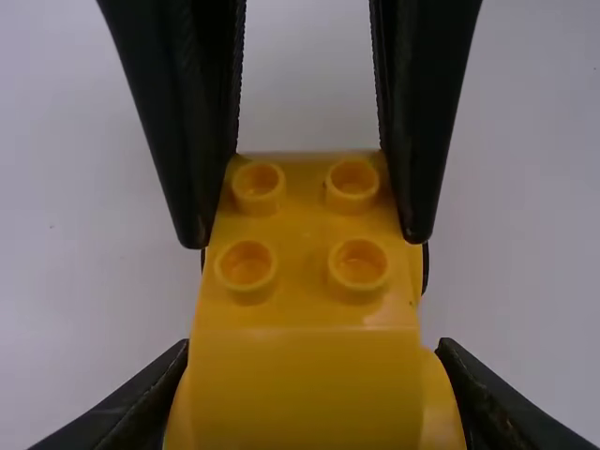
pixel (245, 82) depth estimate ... 18.9 centimetres
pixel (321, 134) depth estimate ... 16.2 centimetres
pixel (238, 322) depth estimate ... 5.5 centimetres
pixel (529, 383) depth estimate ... 9.8 centimetres
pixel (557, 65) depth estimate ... 18.5 centimetres
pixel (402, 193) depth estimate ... 6.1 centimetres
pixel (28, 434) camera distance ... 9.8 centimetres
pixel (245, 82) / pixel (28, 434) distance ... 16.5 centimetres
